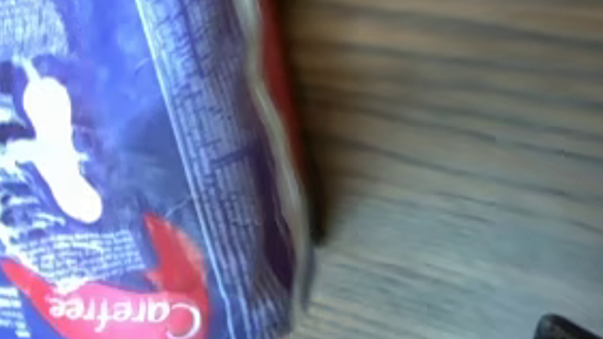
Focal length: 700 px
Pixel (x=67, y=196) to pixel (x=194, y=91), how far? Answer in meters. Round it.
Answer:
0.04
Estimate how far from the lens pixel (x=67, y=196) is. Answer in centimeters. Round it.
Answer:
14
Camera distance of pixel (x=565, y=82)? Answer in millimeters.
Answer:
157
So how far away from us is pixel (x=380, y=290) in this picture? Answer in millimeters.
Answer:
198
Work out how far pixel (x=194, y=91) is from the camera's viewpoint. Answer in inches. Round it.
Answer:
5
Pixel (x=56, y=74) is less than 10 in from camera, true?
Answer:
yes
